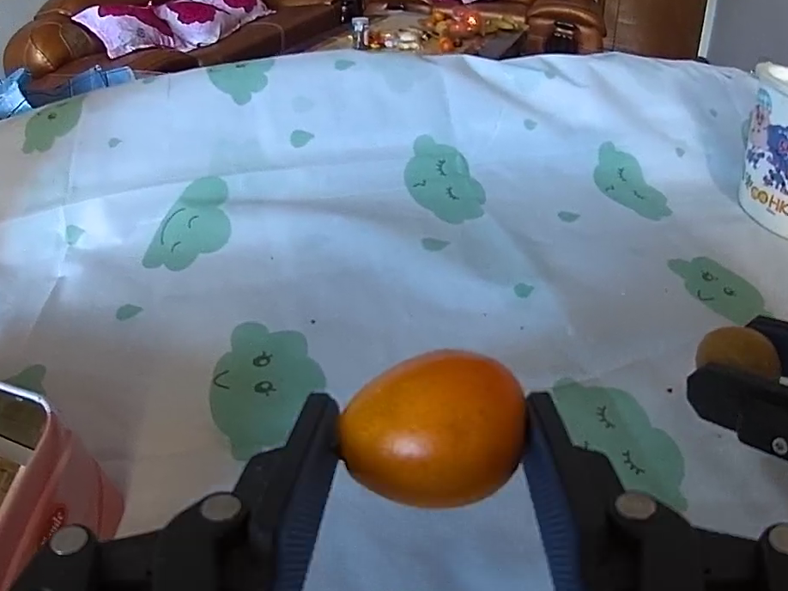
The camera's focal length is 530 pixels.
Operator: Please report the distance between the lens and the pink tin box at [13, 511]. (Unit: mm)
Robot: Close to 90mm.
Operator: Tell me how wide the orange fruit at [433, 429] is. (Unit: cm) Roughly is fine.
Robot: Best guess: 4cm.
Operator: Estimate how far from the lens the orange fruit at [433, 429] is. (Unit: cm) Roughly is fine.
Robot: Looks like 10cm.
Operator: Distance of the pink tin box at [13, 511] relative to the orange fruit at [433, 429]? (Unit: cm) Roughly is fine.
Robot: My estimate is 11cm.
